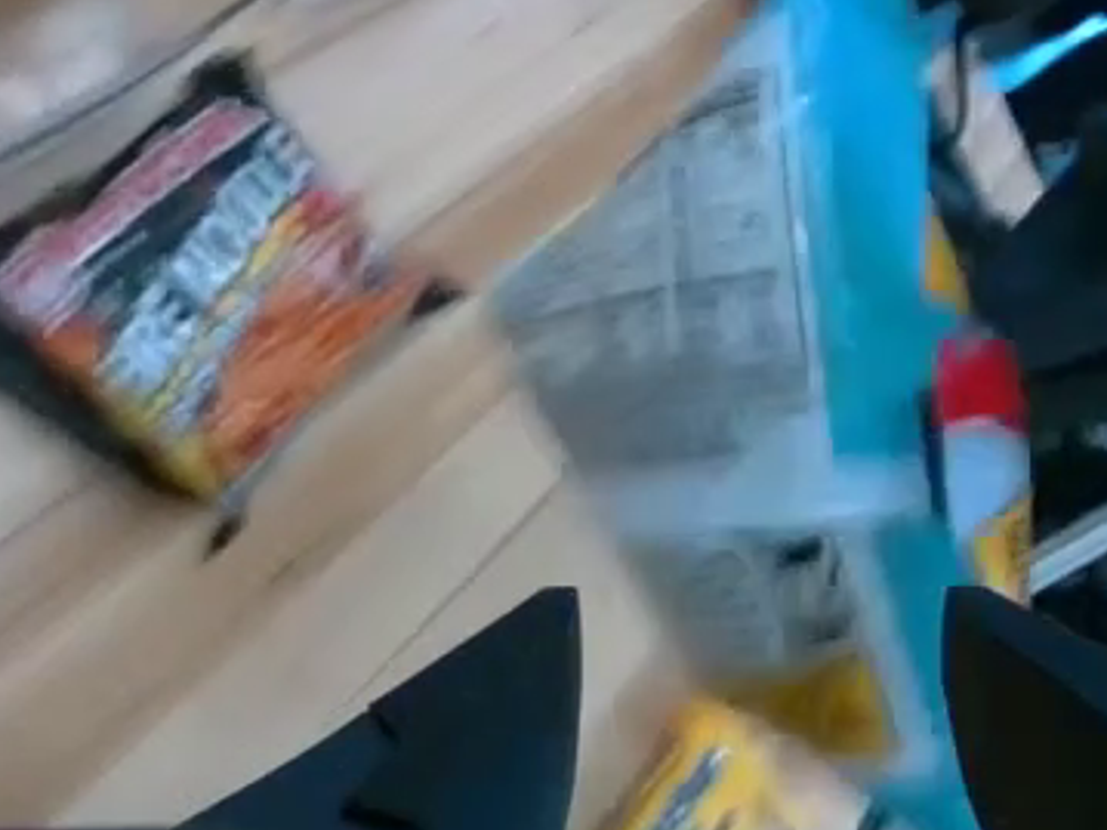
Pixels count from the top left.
the packet seen at <189, 282> width estimate: 0.119m.
camera range to the packet seen at <189, 282>: 0.316m.
